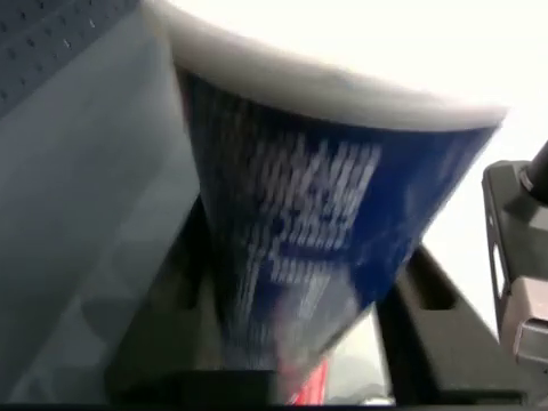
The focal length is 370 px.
Q1. How far back from the lens is point (11, 325)?
A1. 0.214 metres

Q2. From where this photo was taken, how far away is point (19, 152)?
A2. 0.303 metres

Q3. how far between point (51, 234) and point (19, 152)
A3. 0.093 metres

Q4. distance camera point (51, 234)
A4. 0.261 metres

Q5. camera to point (26, 45) distance pls
A5. 0.353 metres

Q6. What is the direct line distance between point (11, 325) and point (61, 35)?
A6. 0.319 metres

